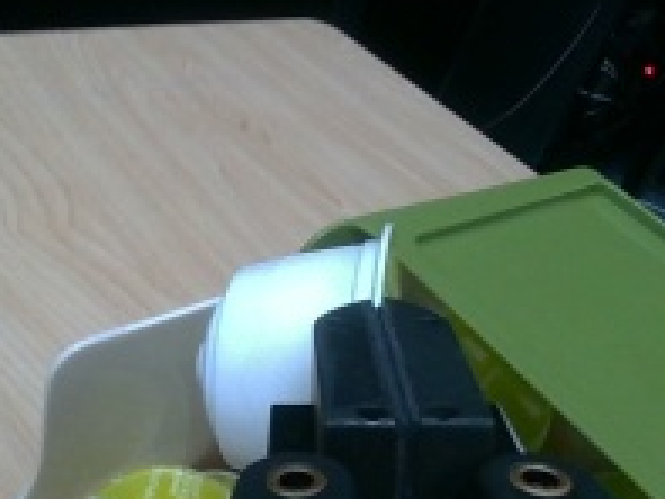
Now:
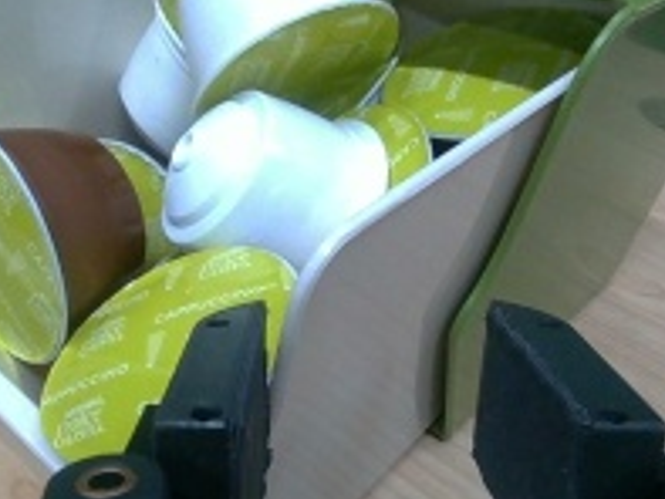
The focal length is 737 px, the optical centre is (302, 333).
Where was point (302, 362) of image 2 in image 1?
out of view
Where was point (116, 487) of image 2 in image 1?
on the gripper
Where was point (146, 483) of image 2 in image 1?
on the gripper
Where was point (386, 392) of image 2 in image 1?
out of view
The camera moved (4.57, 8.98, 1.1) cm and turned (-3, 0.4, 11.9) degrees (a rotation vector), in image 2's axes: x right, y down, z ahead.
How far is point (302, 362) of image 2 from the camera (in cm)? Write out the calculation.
Same point in image 1: out of view, so can't triangulate
Depth ≈ 9.9 cm
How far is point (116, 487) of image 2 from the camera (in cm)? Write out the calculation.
Same point in image 1: it moves with the camera, so can't triangulate
Depth ≈ 6.9 cm
